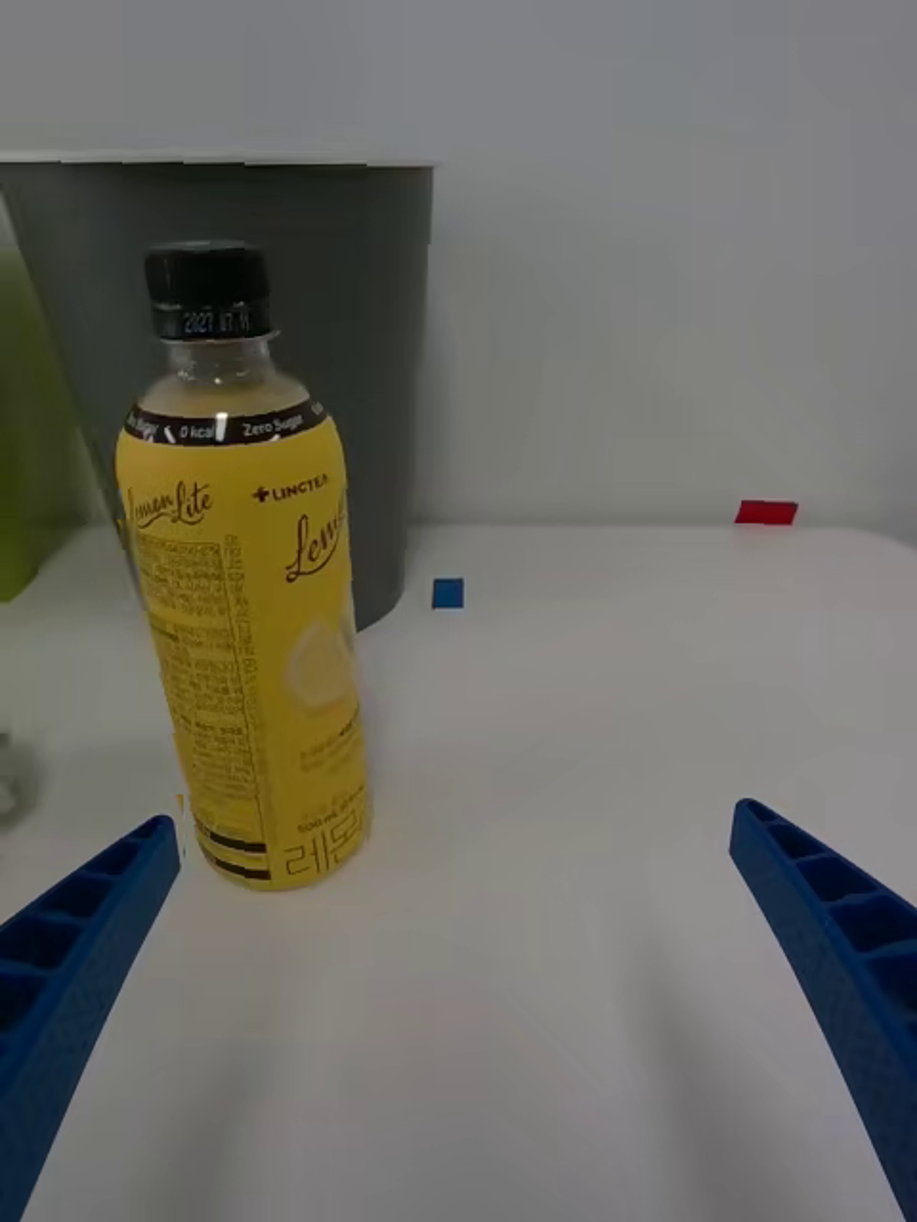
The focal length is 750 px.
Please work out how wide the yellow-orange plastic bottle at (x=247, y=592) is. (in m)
Just about 0.060 m.
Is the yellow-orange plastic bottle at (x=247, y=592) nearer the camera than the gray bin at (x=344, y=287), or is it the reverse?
The closer one is the yellow-orange plastic bottle.
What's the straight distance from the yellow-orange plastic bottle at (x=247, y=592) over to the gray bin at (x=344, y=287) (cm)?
Looks like 17.2 cm.
